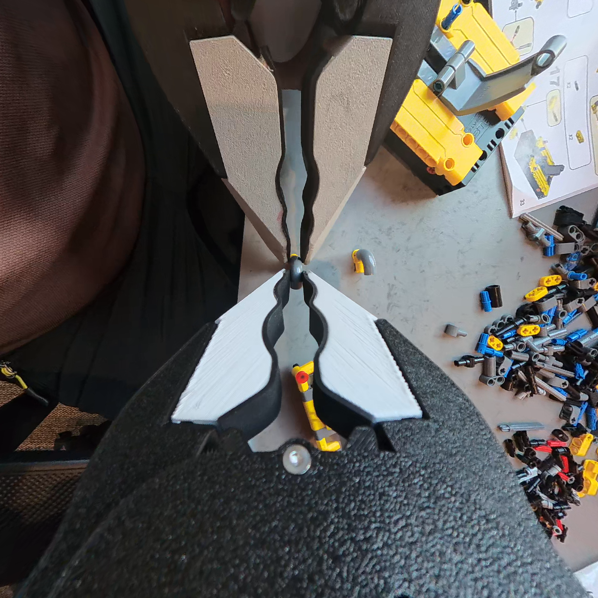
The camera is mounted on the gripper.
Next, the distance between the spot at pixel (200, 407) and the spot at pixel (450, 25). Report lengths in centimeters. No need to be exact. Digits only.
21

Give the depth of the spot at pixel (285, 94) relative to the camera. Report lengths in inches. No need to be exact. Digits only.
6

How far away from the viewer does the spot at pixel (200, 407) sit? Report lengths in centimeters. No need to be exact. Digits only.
7

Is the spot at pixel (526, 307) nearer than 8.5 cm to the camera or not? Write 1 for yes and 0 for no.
0

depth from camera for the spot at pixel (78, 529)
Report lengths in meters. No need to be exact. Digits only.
0.05

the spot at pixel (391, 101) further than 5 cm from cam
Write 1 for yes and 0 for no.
1

